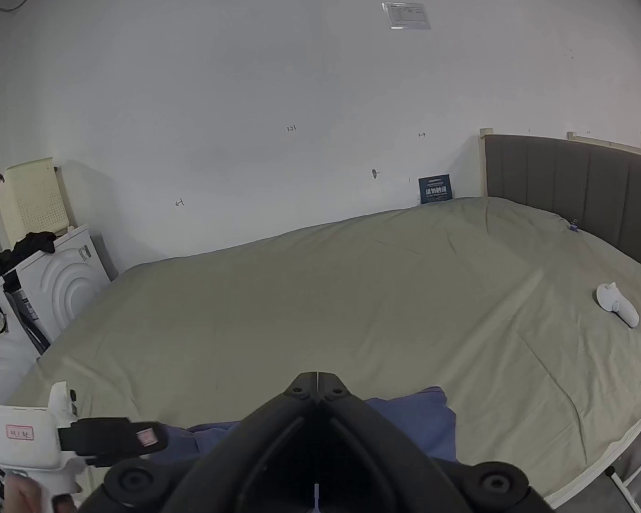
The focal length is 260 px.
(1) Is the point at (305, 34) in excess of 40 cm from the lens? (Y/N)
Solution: Y
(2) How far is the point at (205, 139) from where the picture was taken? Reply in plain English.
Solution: From the lens, the point at (205, 139) is about 108.2 cm away.
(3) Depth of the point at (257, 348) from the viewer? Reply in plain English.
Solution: Seen from the camera, the point at (257, 348) lies at a depth of 50.7 cm.
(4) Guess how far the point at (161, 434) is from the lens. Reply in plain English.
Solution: Relative to the camera, the point at (161, 434) sits at a depth of 21.9 cm.
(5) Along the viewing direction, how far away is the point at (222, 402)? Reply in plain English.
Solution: The depth of the point at (222, 402) is 38.6 cm.
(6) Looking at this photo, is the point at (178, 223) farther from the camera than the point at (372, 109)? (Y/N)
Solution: Y
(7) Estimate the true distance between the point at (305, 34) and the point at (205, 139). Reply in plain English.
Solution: The vector from the point at (305, 34) to the point at (205, 139) has a length of 67.8 cm.
